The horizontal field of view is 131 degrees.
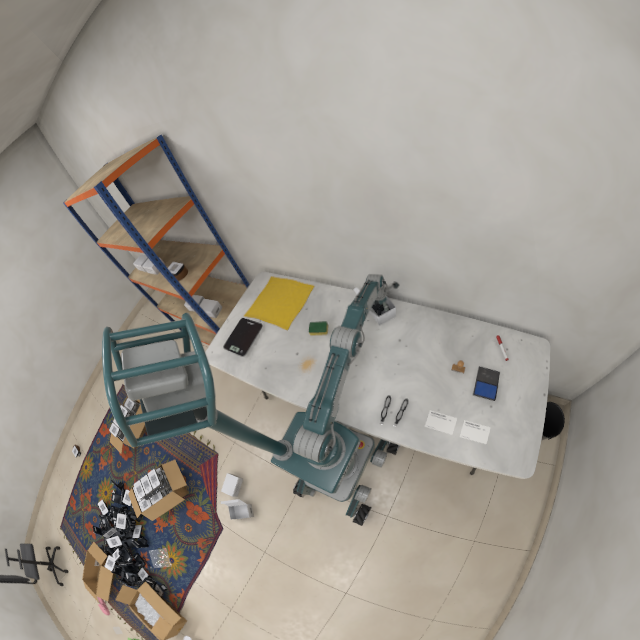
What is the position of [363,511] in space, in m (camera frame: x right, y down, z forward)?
(0.261, 1.150, 1.395)

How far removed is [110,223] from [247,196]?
228.9cm

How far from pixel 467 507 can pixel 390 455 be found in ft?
2.13

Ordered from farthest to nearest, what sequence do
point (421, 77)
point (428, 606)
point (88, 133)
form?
point (88, 133), point (428, 606), point (421, 77)

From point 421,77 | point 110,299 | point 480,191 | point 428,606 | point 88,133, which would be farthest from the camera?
point 110,299

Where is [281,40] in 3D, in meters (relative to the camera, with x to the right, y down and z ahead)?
(-0.121, -0.879, 0.559)

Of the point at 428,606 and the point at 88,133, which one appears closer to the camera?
the point at 428,606

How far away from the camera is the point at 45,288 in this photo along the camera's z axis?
193.7 centimetres

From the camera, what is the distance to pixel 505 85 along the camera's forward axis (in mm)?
435

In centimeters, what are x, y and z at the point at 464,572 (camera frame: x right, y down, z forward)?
(90.4, 157.9, 106.8)

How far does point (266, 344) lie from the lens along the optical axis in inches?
58.26

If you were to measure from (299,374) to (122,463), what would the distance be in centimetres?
224.5

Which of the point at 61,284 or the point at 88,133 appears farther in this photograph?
the point at 61,284

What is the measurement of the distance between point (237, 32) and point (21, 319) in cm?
321.2

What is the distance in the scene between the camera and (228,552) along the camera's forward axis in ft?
4.75

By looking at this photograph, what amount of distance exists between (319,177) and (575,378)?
1850 millimetres

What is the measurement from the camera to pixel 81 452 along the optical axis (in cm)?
214.3

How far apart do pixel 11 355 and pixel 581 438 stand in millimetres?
4928

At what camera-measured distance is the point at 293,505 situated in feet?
5.25

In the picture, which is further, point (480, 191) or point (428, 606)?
point (428, 606)

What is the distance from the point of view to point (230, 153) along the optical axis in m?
1.07

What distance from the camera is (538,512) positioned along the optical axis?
112.6 cm

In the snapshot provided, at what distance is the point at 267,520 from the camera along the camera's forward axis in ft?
5.13
